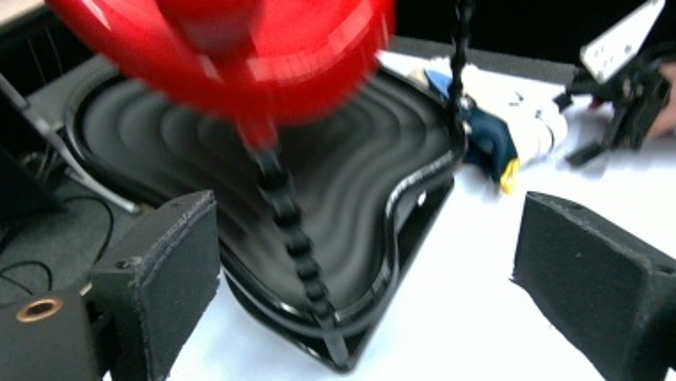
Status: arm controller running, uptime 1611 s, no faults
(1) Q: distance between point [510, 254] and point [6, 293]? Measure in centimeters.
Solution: A straight line from point [510, 254] to point [6, 293] would be 171.8 centimetres long.
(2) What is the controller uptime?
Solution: 1611 s
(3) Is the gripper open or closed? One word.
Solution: Open
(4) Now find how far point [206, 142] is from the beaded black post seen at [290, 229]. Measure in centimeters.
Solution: The real-world distance between the beaded black post seen at [290, 229] and point [206, 142] is approximately 18.1 centimetres.
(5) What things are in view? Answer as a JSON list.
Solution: ["blurry red object", "black tray", "beaded black posts", "white table", "white, blue and yellow object", "gripper jaws", "black cable"]
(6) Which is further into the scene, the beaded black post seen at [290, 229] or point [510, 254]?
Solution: As for the beaded black post seen at [290, 229] and point [510, 254], the farther away is point [510, 254].
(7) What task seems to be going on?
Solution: Handling items around a tray
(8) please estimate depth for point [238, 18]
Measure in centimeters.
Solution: The camera is separated from point [238, 18] by 11.2 centimetres.
